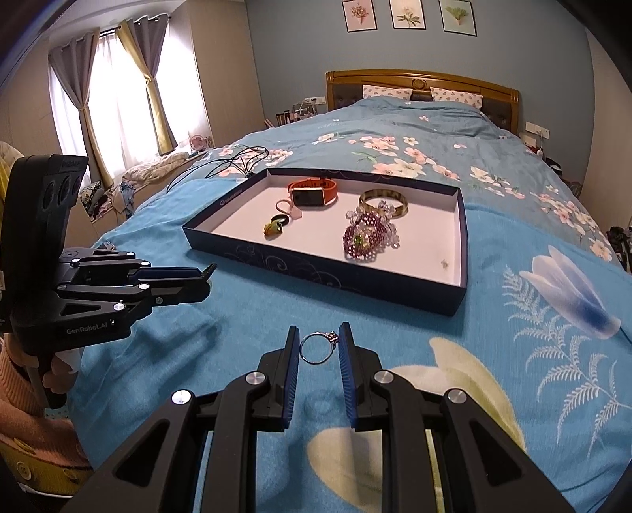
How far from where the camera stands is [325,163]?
56.6 centimetres

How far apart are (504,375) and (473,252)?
0.133m

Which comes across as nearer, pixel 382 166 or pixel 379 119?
pixel 382 166

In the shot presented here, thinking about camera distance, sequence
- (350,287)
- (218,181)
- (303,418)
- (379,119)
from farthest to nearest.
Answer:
(379,119), (218,181), (350,287), (303,418)

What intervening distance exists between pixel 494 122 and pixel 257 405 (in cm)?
226.7

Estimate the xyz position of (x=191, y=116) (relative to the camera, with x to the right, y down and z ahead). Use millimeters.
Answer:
(-1344, -1686, 1938)

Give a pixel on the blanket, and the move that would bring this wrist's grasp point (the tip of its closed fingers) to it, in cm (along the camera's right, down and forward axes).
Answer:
(395, 323), offset (5.6, 0.0, 3.9)

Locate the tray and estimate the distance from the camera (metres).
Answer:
(324, 276), 0.196 metres

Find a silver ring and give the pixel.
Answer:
(316, 348)

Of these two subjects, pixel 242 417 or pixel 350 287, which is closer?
pixel 242 417

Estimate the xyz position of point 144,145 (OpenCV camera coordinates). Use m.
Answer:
(-1.753, -1.296, 1.738)

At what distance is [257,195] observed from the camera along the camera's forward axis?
36.2 cm

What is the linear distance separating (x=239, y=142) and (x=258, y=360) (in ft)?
4.243

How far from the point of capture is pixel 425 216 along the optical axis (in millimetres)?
266

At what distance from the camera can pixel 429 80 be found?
4.516 ft

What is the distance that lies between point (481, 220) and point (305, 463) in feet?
1.003

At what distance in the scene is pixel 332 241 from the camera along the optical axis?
0.811 feet

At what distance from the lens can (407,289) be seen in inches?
6.53

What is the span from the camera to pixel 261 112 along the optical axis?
7.986ft

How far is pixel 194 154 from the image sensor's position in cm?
204.3
